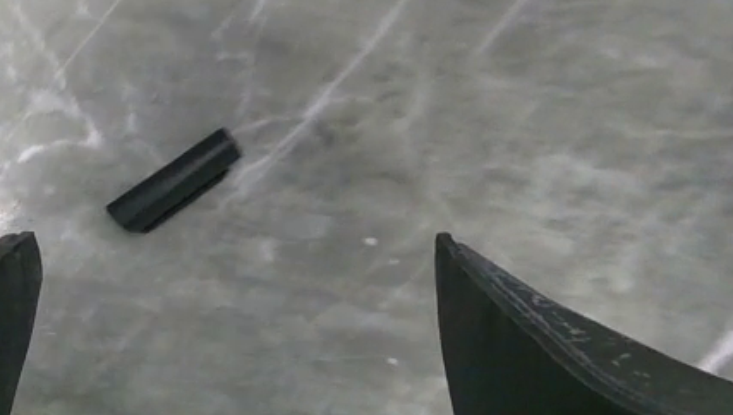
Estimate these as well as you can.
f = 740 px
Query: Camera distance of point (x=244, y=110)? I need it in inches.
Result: ~8.7 inches
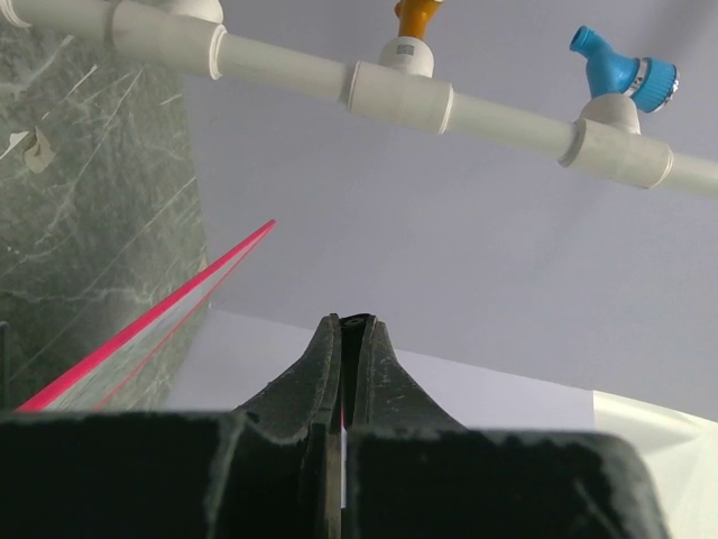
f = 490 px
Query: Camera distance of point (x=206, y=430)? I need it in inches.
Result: ~1.4 inches
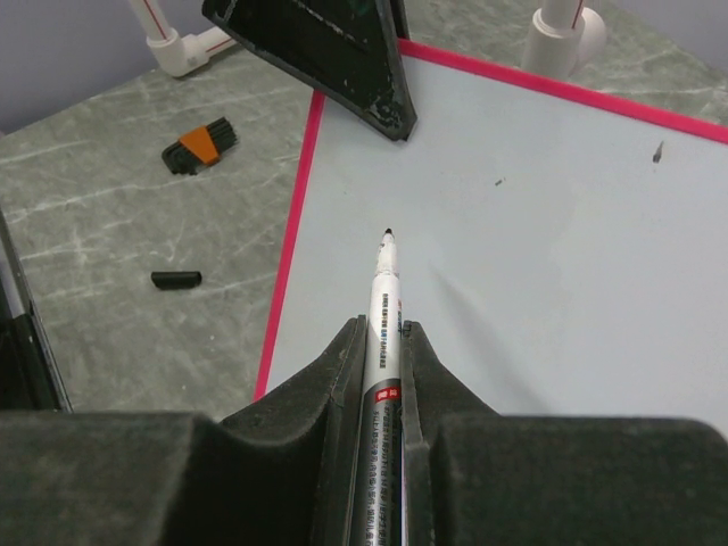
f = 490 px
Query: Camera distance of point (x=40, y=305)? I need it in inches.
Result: ~18.0 inches
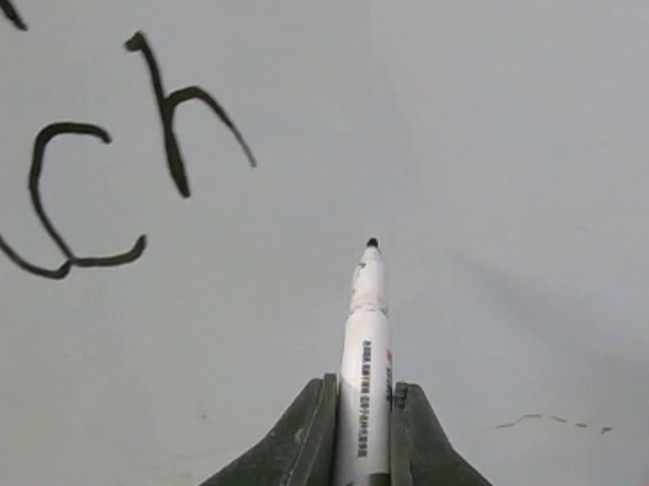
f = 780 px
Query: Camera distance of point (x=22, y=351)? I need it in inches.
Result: ~9.5 inches
